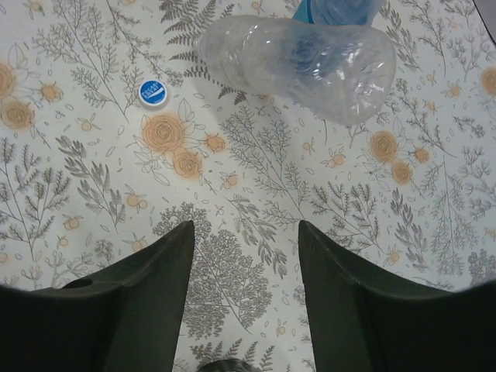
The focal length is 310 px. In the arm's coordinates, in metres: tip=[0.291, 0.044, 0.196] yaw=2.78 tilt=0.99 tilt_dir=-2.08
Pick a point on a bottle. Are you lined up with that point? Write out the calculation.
Bottle: at (319, 12)
Where the gripper would land if lowered vertically: (211, 223)
Gap right in the picture ≈ 0.076 m
Gap up in the picture ≈ 0.174 m
Picture right, in the arm's axes = (cos(yaw), sin(yaw)) = (cos(2.78), sin(2.78)) = (-0.935, 0.354)
Picture up, in the arm's axes = (-sin(yaw), cos(yaw)) = (-0.354, -0.935)
Move = gap right * picture right + gap up * picture up = 0.076 * (-0.935, 0.354) + 0.174 * (-0.354, -0.935) = (-0.133, -0.136) m
Goal = tip + move = (0.291, 0.044) + (-0.133, -0.136) = (0.158, -0.092) m
Distance to move = sqrt((-0.133)^2 + (-0.136)^2) = 0.190 m
Lined up (within 0.02 m)? 0.190 >= 0.02, so no
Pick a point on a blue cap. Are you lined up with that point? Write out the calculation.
Blue cap: at (152, 89)
Where the gripper would land if lowered vertically: (211, 223)
Gap right in the picture ≈ -0.064 m
Gap up in the picture ≈ 0.137 m
Picture right, in the arm's axes = (cos(yaw), sin(yaw)) = (cos(2.78), sin(2.78)) = (-0.935, 0.354)
Picture up, in the arm's axes = (-sin(yaw), cos(yaw)) = (-0.354, -0.935)
Move = gap right * picture right + gap up * picture up = -0.064 * (-0.935, 0.354) + 0.137 * (-0.354, -0.935) = (0.011, -0.151) m
Goal = tip + move = (0.291, 0.044) + (0.011, -0.151) = (0.302, -0.107) m
Distance to move = sqrt(0.011^2 + (-0.151)^2) = 0.151 m
Lined up (within 0.02 m)? 0.151 >= 0.02, so no
